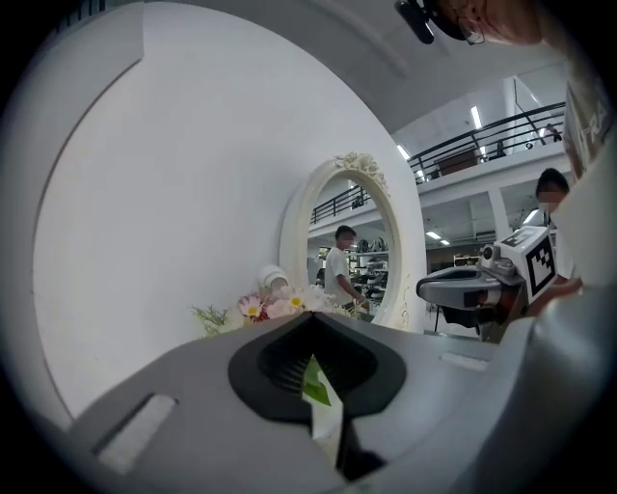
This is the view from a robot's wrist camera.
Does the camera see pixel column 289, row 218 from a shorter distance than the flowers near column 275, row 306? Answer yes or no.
No.
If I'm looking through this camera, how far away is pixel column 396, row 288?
Around 53.3 cm.
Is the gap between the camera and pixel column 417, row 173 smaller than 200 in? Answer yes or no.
Yes.
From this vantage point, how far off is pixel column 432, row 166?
Around 233.0 cm.
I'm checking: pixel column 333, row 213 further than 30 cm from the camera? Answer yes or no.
Yes.
